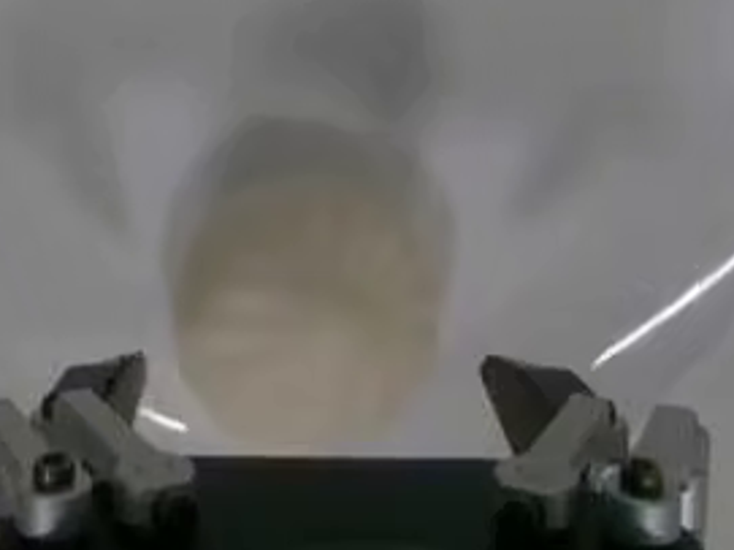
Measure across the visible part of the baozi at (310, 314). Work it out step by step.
Physical size ≈ 8.4 cm
Edges: (177, 314), (437, 314)
Size in pixels = 437 - 177 = 260 px
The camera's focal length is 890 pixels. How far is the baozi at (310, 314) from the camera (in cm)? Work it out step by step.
Distance = focal length × physical size / size in pixels = 890 × 8.4 / 260 = 28.8 cm
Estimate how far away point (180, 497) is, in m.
0.149
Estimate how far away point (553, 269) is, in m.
0.295
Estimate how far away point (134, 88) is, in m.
0.277
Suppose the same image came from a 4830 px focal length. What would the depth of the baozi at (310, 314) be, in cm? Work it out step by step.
Distance = focal length × physical size / size in pixels = 4830 × 8.4 / 260 = 156.0 cm
